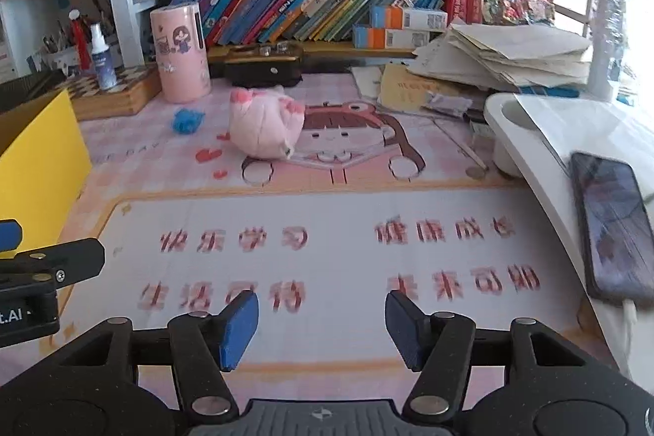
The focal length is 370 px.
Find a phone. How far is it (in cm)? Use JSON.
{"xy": [621, 255], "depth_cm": 21.3}
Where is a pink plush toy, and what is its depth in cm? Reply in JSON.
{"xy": [268, 120], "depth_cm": 38.2}
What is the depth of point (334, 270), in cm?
29.7
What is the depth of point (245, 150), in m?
0.407
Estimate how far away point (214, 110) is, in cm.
54.1
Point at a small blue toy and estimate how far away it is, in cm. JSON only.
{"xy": [188, 120], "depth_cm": 47.8}
